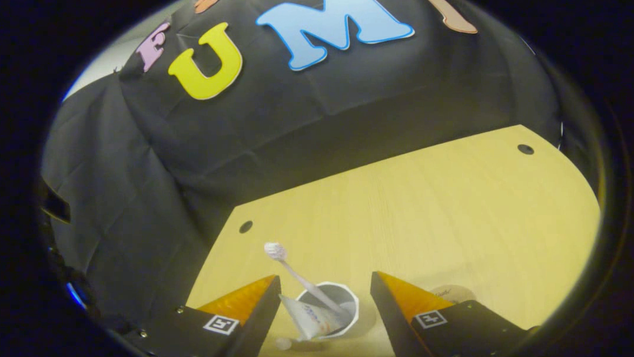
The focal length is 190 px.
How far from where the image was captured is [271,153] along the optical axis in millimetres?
583

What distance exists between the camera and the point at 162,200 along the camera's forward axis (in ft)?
1.893

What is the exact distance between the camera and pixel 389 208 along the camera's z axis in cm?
36.1

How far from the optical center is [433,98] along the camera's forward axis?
1.299 feet

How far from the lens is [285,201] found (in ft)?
1.925

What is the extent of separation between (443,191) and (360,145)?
276 mm

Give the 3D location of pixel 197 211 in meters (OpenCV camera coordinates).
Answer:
(-0.570, 0.164, 0.758)

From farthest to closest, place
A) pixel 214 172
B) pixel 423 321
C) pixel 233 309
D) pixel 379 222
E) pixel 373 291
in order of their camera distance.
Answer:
pixel 214 172 → pixel 379 222 → pixel 373 291 → pixel 233 309 → pixel 423 321

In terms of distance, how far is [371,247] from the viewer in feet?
0.975

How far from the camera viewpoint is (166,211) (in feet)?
1.918

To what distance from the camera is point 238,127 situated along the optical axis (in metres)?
0.546

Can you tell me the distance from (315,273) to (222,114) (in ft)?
1.866

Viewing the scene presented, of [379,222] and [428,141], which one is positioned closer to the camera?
[379,222]

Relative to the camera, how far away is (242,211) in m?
0.670

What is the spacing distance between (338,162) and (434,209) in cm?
32.9

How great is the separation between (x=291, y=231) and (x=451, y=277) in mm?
358

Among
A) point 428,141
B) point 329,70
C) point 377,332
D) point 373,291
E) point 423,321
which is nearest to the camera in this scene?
point 423,321

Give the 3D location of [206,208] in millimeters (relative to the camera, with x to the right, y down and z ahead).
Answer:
(-527, 150, 779)

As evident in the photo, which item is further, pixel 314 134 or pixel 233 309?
pixel 314 134

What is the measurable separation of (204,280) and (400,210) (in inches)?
21.32

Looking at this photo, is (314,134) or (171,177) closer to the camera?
(314,134)

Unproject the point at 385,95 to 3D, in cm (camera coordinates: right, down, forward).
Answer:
(17.3, -24.8, 42.7)

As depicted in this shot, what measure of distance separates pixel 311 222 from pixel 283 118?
0.336 meters
